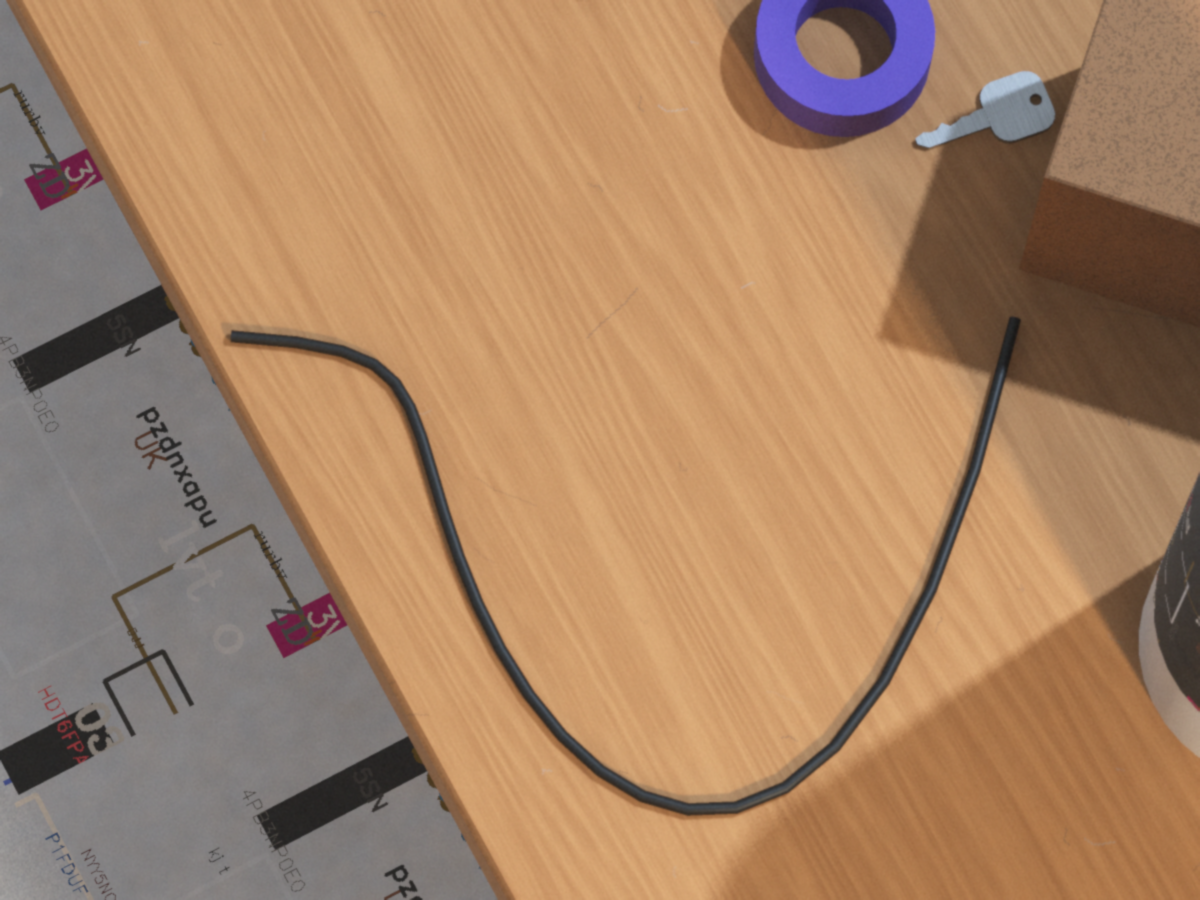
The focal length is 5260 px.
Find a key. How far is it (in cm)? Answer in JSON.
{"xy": [1001, 113], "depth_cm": 166.3}
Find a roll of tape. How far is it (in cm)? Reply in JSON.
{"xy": [843, 97], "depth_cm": 164.6}
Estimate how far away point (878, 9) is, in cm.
166.5
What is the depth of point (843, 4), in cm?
167.3
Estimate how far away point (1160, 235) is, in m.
1.582
